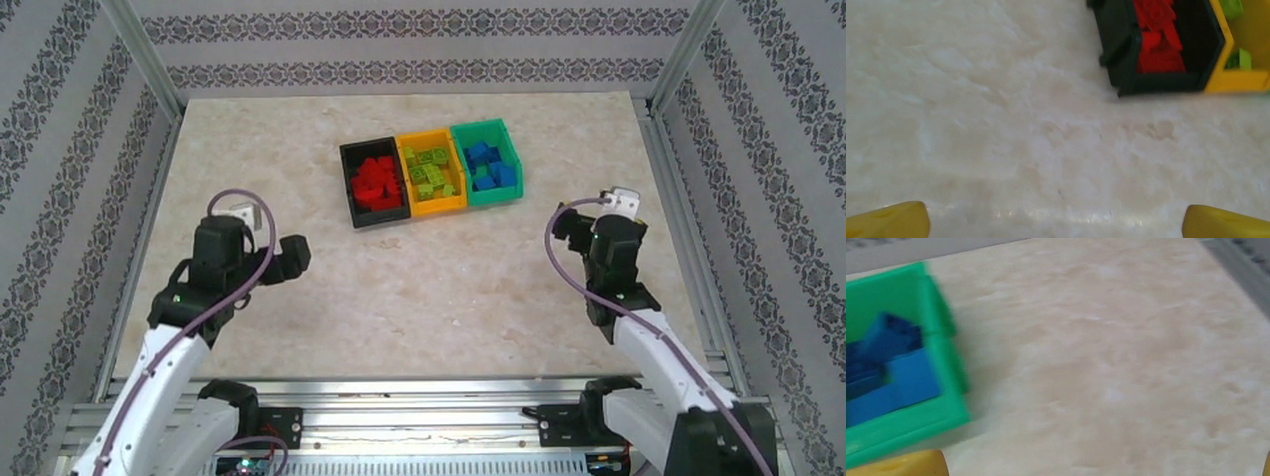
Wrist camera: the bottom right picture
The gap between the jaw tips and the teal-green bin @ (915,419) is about 21.4cm.
